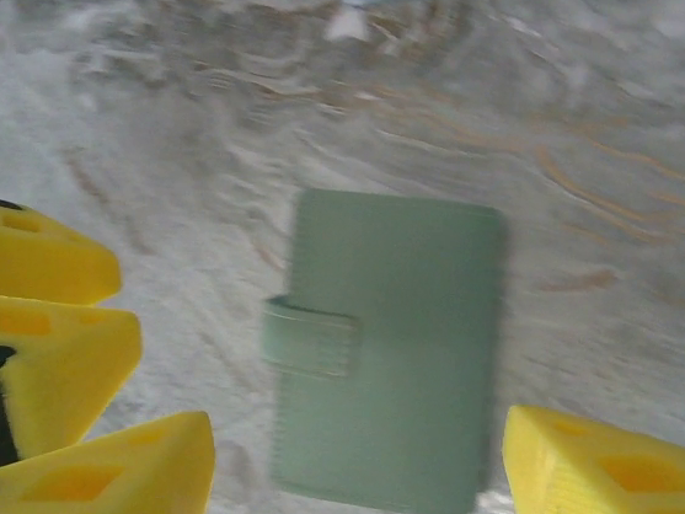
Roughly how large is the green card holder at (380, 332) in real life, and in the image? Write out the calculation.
Physical size ≈ 10.5 cm
Edges: (366, 505), (391, 197)
Size in pixels = sqrt((391 - 366)^2 + (505 - 197)^2) = 309 px
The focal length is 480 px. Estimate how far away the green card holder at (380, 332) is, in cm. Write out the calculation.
Distance = focal length * physical size / size in pixels = 480 * 10.5 / 309 = 16.3 cm
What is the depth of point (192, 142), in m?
0.264
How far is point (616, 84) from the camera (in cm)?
16.0
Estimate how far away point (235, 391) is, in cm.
23.5
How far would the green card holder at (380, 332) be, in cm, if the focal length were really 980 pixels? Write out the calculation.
Distance = focal length * physical size / size in pixels = 980 * 10.5 / 309 = 33.3 cm
